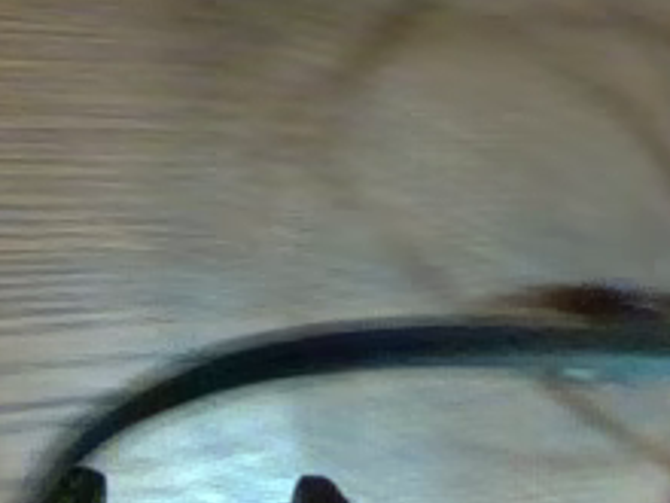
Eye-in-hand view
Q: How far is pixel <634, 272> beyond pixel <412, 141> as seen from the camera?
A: About 4.2 cm
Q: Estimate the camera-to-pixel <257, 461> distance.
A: About 18.7 cm
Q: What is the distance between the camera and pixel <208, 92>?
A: About 15.9 cm
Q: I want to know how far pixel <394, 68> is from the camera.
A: About 17.7 cm
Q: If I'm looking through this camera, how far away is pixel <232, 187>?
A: About 16.7 cm
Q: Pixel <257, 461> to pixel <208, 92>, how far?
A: About 7.1 cm
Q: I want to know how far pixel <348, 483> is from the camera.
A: About 20.1 cm
